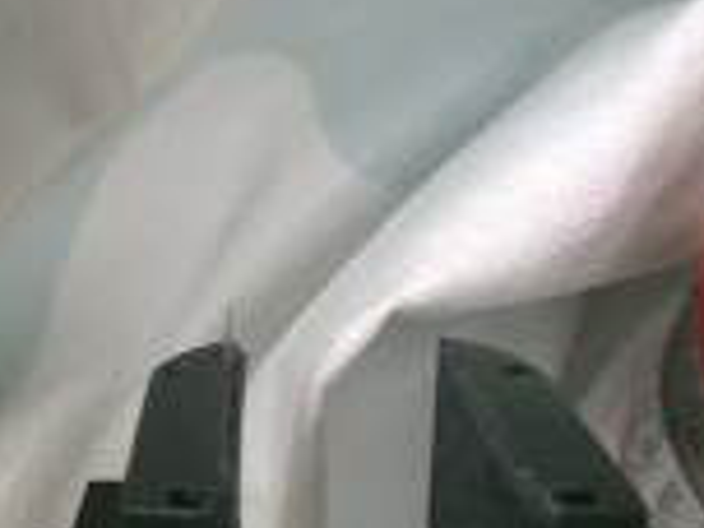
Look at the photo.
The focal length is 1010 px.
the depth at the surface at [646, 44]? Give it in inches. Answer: 6.1 in.
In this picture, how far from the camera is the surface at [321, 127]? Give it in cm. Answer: 19.0 cm.
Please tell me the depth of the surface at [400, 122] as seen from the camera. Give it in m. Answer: 0.198 m.
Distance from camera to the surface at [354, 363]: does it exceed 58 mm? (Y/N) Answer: Y.
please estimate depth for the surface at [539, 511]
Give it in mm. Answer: 78 mm.
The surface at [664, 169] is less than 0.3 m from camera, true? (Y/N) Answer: Y.
